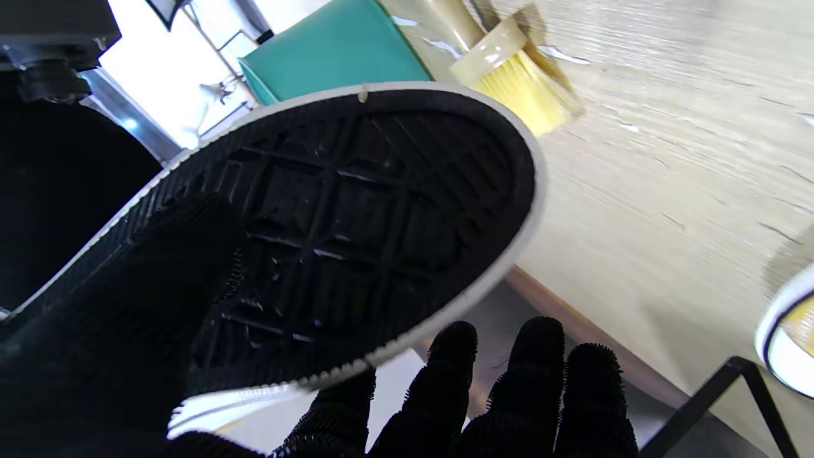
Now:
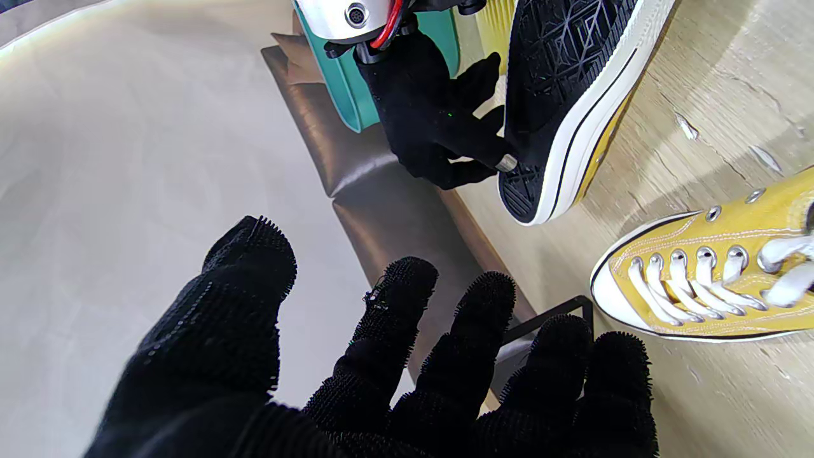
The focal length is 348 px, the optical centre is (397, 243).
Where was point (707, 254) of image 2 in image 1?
out of view
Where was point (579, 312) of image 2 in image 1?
[742, 384]
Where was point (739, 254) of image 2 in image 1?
out of view
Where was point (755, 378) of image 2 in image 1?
out of view
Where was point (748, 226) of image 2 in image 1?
out of view
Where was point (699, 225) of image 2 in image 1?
out of view
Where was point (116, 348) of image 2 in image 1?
out of view
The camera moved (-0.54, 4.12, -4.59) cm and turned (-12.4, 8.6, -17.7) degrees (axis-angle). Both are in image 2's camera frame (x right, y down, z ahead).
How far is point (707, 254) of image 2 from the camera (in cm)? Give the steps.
Match in image 1: out of view, so can't triangulate
Estimated depth ≈ 17.4 cm
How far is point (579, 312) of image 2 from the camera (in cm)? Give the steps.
Match in image 1: (742, 384)
Lens distortion: small
With the camera's turn undone = (742, 384) rotated by (12.4, -8.6, 17.7) degrees = (595, 364)
Parallax in y = 364 − 312 = 52 px
Pixels from centre = 364 − 243 = 121 px
Depth = (focal length × move down − pixels from centre × move ahead) ÷ parallax = (348 × 4.12 − 121 × (-4.59)) ÷ 52 = (1433.76 − (-555.39)) ÷ 52 = 1989.15 ÷ 52 = 38.3 cm
